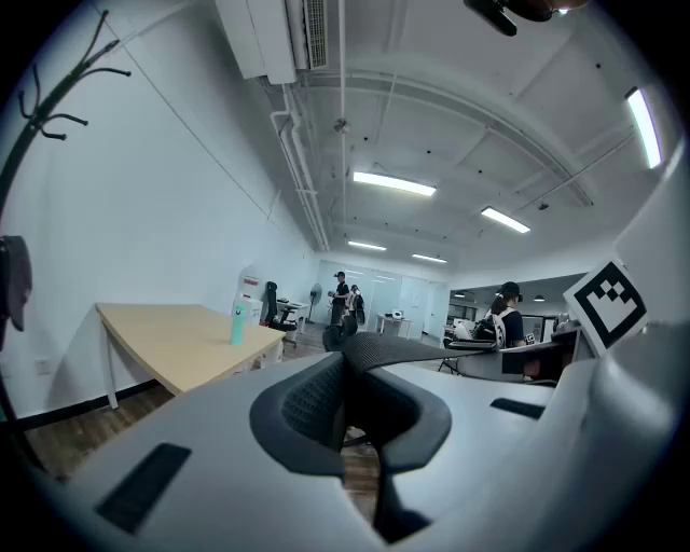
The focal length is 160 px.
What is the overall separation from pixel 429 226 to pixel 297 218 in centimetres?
395.6

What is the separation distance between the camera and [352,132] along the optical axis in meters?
2.286

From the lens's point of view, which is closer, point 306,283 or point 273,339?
point 273,339

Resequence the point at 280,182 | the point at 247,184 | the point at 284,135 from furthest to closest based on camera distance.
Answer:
1. the point at 280,182
2. the point at 247,184
3. the point at 284,135

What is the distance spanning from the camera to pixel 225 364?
62.5cm

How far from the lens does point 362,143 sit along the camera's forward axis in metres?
2.501

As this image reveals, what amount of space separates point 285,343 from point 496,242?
21.870 feet

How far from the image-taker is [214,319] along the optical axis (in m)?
1.181

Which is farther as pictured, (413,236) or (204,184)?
(413,236)

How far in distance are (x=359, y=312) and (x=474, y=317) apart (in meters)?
4.236

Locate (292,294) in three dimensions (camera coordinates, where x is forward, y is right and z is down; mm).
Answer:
(4331, -1444, 554)

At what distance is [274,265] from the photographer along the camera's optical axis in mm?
3062

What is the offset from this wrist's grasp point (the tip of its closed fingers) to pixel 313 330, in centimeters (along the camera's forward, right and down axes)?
(451.5, -96.0, 159.5)

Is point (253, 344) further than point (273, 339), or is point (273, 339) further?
point (273, 339)

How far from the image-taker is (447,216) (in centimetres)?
400.0

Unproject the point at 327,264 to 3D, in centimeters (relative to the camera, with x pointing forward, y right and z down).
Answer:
(594.4, -67.1, -36.8)

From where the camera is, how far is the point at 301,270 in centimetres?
482.4

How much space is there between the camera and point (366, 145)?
2512 mm

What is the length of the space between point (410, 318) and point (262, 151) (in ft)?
19.657

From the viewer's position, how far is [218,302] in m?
1.686

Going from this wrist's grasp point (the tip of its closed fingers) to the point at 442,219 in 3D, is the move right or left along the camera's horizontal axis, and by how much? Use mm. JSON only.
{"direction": "right", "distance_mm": 2809}

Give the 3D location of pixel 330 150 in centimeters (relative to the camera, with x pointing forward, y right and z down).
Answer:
(279.2, -30.0, -248.2)

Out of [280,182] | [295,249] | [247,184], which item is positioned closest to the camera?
[247,184]

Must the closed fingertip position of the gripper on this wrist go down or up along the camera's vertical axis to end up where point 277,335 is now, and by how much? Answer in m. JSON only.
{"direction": "down", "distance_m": 0.467}

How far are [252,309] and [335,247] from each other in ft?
14.423

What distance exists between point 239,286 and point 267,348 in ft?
4.737

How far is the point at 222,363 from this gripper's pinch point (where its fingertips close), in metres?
0.872
